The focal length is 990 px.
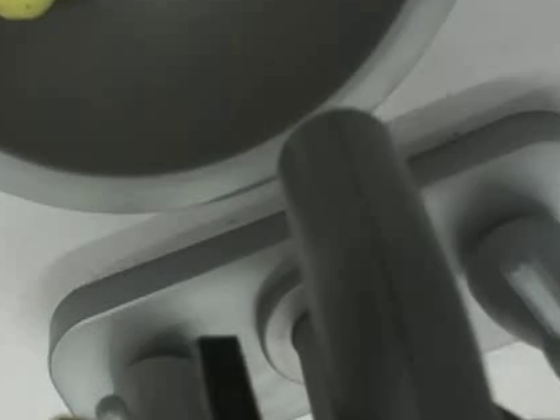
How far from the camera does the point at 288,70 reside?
270mm

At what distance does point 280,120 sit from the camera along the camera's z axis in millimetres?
273

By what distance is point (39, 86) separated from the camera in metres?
0.264

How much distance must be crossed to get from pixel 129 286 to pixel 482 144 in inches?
4.27

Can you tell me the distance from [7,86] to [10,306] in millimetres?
74

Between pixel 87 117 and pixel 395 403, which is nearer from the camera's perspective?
pixel 395 403

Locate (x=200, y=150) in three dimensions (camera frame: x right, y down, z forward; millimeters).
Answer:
(-22, -16, 273)

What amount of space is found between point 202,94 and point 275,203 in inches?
1.68

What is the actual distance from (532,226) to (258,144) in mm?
79

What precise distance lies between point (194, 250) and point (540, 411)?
0.136 metres

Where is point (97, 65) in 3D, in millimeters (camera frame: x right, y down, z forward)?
(-50, -39, 267)

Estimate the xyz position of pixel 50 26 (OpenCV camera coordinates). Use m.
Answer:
(-0.062, -0.049, 0.265)

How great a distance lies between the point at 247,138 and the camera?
273mm

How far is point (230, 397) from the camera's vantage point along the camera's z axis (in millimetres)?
142

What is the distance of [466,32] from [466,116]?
0.079 ft

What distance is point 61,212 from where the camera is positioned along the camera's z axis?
0.285 metres

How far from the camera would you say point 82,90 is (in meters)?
0.267

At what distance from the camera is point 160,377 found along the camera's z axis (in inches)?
11.29

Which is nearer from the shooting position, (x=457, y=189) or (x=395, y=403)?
(x=395, y=403)

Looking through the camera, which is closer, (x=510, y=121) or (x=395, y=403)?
(x=395, y=403)

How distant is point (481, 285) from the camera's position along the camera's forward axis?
284 millimetres
